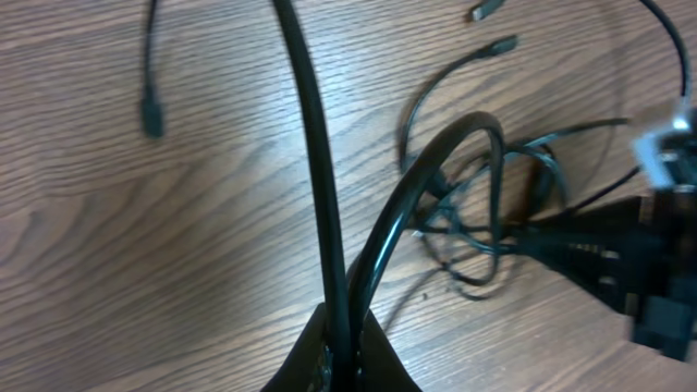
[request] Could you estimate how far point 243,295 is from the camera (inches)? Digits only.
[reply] 10
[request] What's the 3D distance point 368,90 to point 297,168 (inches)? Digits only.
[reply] 3
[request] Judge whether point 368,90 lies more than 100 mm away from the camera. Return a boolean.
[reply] True
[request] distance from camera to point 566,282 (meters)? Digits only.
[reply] 0.32
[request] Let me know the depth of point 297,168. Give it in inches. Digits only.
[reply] 10
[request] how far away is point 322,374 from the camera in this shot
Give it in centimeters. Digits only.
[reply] 6
